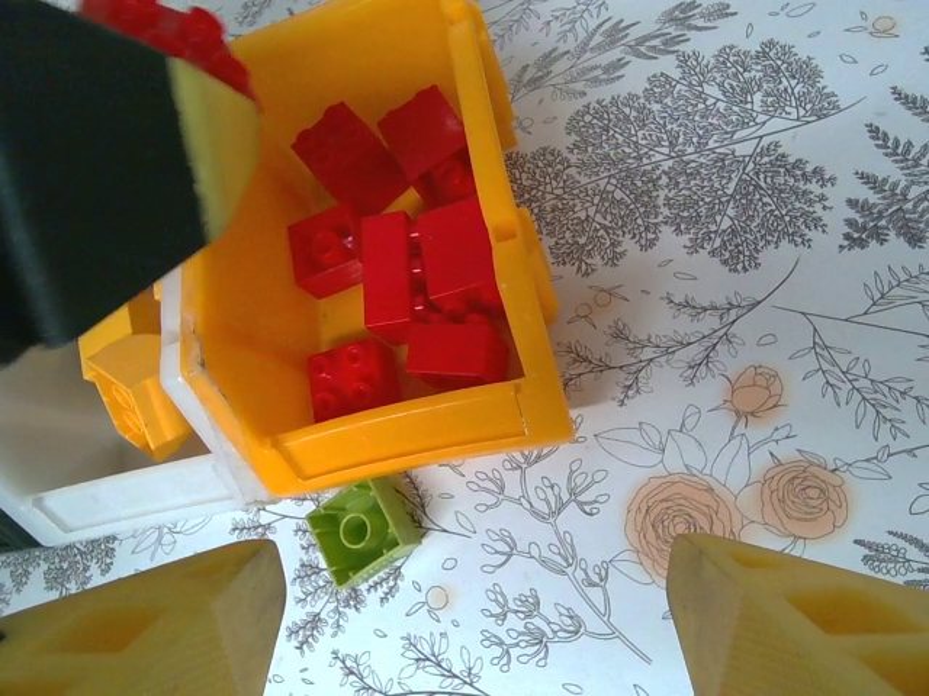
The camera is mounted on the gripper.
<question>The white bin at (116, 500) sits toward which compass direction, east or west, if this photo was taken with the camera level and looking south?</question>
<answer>east</answer>
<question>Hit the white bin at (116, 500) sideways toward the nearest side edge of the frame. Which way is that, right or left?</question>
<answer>left</answer>
